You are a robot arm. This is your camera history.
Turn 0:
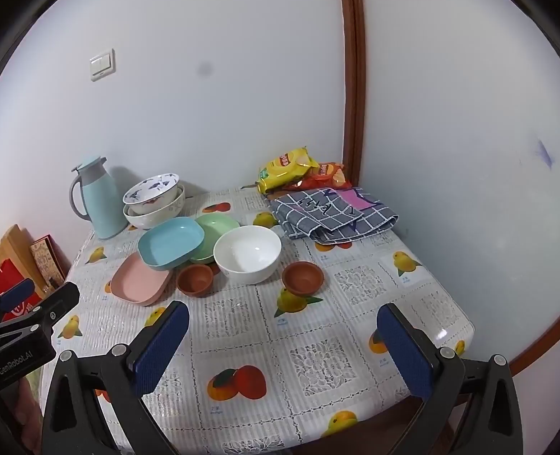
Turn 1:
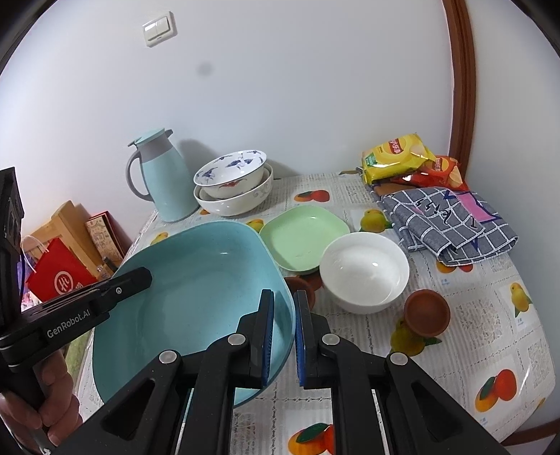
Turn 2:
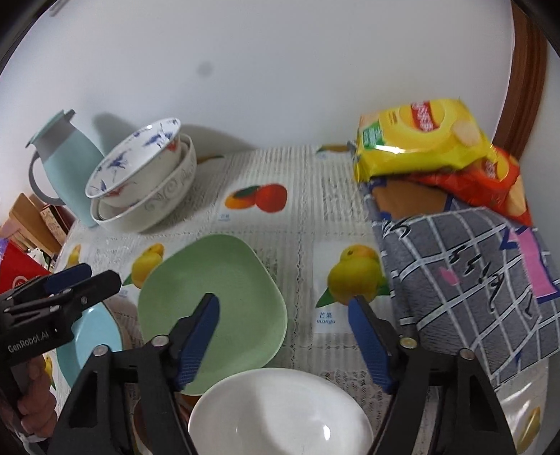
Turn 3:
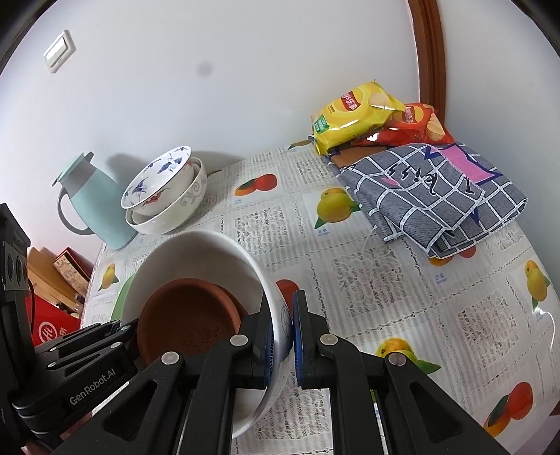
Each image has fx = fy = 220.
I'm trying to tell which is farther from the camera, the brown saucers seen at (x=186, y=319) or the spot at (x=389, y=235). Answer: The spot at (x=389, y=235).
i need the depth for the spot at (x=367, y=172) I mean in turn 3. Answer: Roughly 28.2 cm.
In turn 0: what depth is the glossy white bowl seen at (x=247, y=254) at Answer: Roughly 43.6 cm.
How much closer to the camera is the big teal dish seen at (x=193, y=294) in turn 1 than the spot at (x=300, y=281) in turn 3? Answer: 10.1 cm.
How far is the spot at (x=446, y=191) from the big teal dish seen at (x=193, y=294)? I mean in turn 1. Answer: Roughly 48.4 cm.
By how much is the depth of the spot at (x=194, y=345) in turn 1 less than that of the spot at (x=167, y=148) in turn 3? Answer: 31.2 cm.
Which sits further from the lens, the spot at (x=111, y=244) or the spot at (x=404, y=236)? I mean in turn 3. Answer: The spot at (x=111, y=244).
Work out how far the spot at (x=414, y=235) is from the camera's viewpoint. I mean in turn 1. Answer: Roughly 31.6 cm.
